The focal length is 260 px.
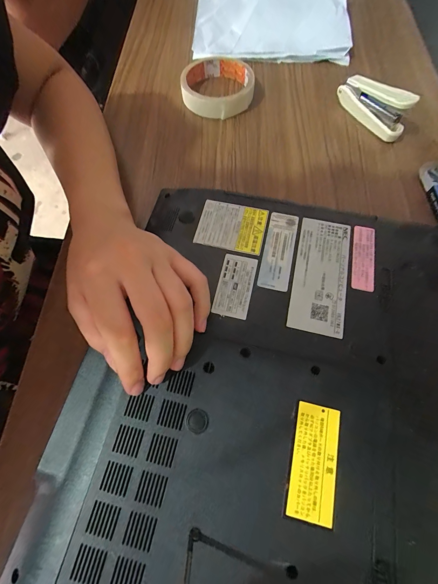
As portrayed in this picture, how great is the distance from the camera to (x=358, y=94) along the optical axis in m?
0.30

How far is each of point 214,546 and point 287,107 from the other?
1.412 ft

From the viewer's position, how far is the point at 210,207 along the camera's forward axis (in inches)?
8.89

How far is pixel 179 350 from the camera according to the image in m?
0.16

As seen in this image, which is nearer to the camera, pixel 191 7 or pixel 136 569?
pixel 136 569

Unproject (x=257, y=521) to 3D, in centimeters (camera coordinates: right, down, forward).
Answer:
(2.1, 12.8, 14.6)

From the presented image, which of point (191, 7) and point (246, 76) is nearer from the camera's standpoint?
point (246, 76)

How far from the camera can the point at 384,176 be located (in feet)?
0.96

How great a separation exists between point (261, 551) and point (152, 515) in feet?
0.20

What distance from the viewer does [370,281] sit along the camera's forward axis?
0.645 feet

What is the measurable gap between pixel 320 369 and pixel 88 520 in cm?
16.3

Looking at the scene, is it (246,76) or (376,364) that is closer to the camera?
(376,364)

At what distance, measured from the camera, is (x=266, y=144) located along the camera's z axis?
0.31 metres

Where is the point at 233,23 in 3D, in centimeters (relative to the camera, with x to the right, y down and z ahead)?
(2.2, -39.3, 38.4)

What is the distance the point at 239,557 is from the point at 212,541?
1.6 cm

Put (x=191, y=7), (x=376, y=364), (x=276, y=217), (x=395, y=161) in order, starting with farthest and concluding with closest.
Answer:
(x=191, y=7), (x=395, y=161), (x=276, y=217), (x=376, y=364)

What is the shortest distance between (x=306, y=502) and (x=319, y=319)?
110 mm

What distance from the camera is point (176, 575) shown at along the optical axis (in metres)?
0.14

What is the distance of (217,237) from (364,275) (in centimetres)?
11.7

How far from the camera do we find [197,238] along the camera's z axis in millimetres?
215

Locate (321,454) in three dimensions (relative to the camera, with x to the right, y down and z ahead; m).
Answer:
(0.061, 0.097, 0.156)

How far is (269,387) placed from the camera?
0.562 feet

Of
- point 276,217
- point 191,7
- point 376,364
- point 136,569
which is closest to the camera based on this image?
point 136,569
